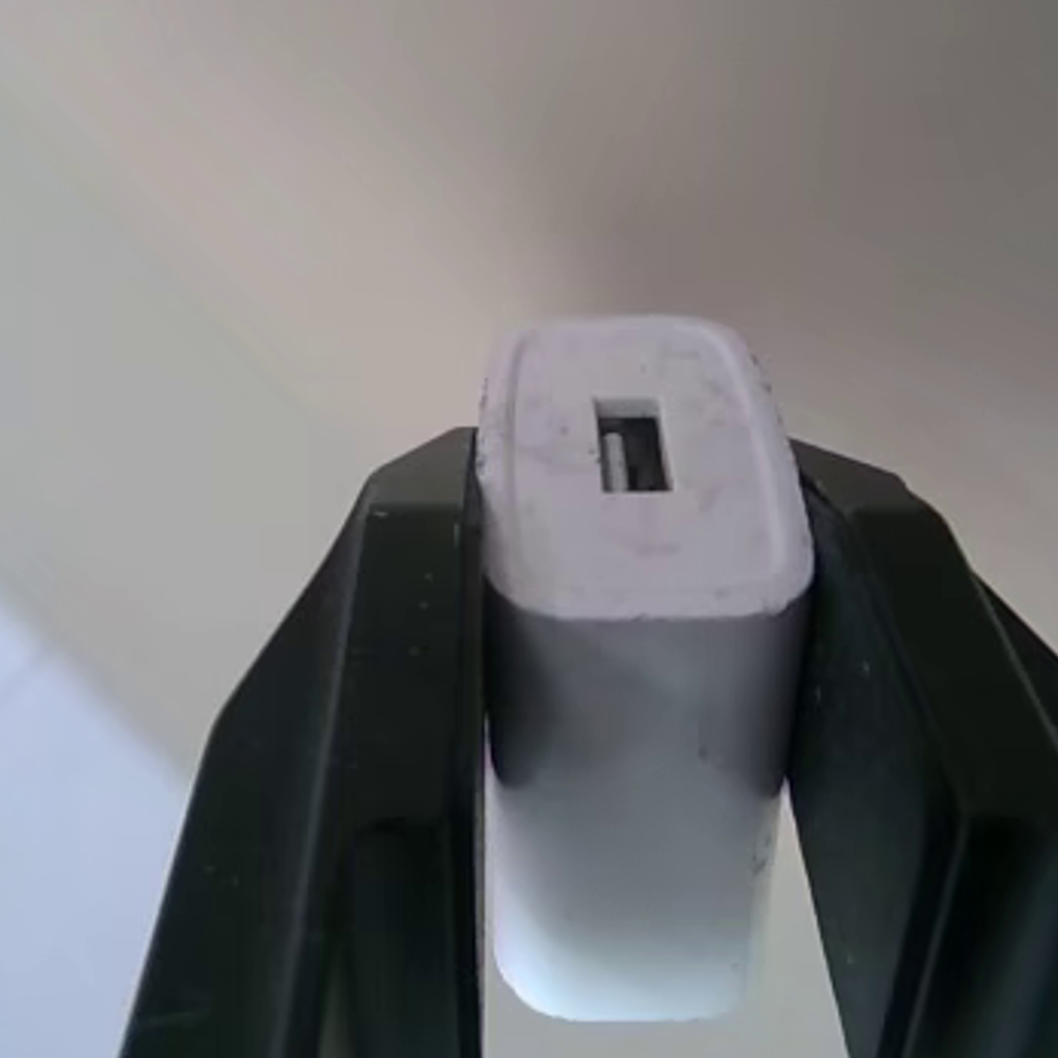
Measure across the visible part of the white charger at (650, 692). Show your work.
Real size ≈ 5.7 cm
Edge pixels: (640, 317), (660, 1021)
Size in the image = √((660 - 640)² + (1021 - 317)²) = 704 px
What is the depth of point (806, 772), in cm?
8.0
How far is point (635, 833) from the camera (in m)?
0.083
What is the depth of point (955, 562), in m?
0.072
